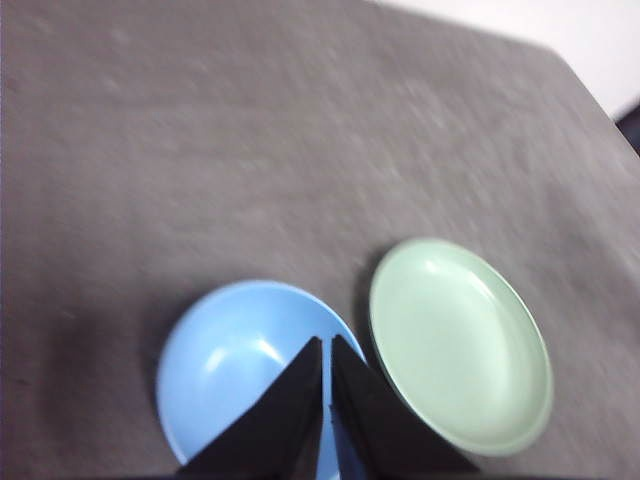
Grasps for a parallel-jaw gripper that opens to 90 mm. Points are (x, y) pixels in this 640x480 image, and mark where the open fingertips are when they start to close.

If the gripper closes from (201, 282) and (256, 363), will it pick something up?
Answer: Yes

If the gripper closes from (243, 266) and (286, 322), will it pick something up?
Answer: No

